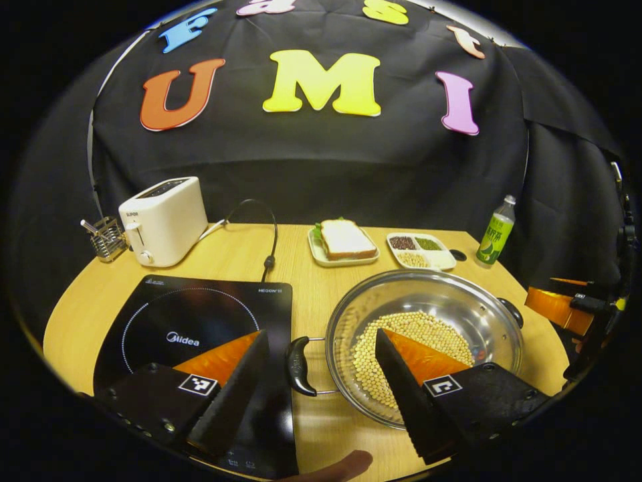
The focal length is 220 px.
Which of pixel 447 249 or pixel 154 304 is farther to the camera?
pixel 447 249

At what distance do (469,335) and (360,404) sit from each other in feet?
0.730

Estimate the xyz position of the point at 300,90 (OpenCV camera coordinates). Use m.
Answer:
(-0.066, -0.507, 0.483)

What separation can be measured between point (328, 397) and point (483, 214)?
2.988 feet

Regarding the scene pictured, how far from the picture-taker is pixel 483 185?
0.636m

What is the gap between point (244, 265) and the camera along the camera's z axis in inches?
16.62

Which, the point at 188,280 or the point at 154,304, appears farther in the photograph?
the point at 188,280

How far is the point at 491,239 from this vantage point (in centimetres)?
39.6

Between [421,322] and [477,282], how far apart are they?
9.26 inches

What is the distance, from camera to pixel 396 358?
0.101m

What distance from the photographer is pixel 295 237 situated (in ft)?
1.780

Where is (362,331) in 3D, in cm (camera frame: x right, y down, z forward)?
(5.3, 13.5, 25.4)

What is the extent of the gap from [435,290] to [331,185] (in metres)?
0.469

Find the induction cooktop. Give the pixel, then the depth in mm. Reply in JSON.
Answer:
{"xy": [196, 328], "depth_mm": 223}

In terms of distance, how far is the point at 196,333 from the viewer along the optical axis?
215 mm

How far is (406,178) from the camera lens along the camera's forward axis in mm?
628

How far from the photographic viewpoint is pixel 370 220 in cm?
70.7

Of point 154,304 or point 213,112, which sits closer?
point 154,304
